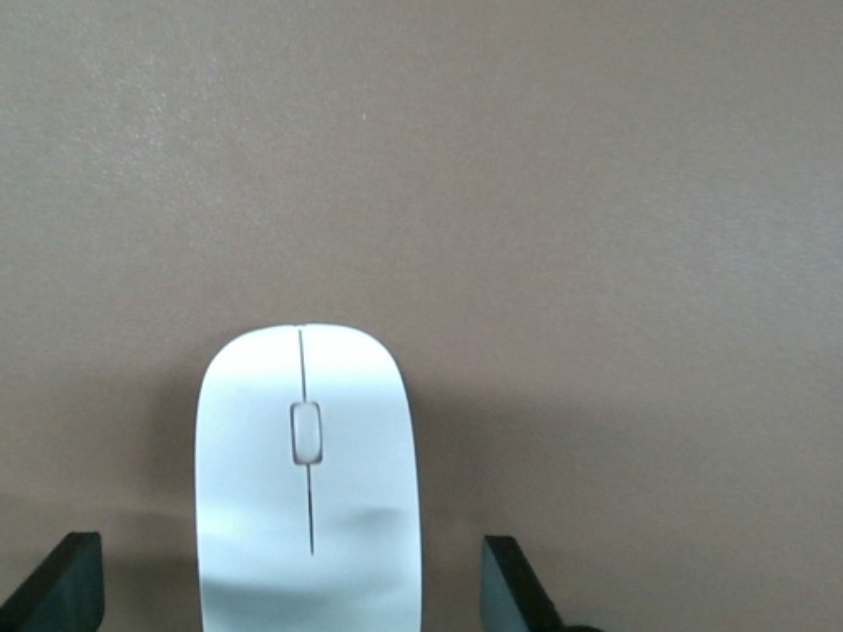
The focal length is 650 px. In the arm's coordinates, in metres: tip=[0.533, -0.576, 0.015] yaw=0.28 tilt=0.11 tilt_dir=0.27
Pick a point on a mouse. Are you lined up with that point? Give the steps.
Mouse: pixel (307, 503)
Where the gripper would land: (292, 546)
Gap right in the image ≈ 0.004 m
Gap up in the image ≈ 0.011 m
Image right, in the arm's axes = (cos(yaw), sin(yaw)) = (cos(0.28), sin(0.28)) = (0.961, 0.276)
Image up, in the arm's axes = (-sin(yaw), cos(yaw)) = (-0.276, 0.961)
Move = gap right × image right + gap up × image up = 0.004 × (0.961, 0.276) + 0.011 × (-0.276, 0.961) = (0.001, 0.012) m
New position = tip + move = (0.533, -0.576) + (0.001, 0.012) = (0.534, -0.564) m
Distance to move = √(0.001² + 0.012²) = 0.012 m
Lined up (within 0.02 m)? 0.012 < 0.02, so yes
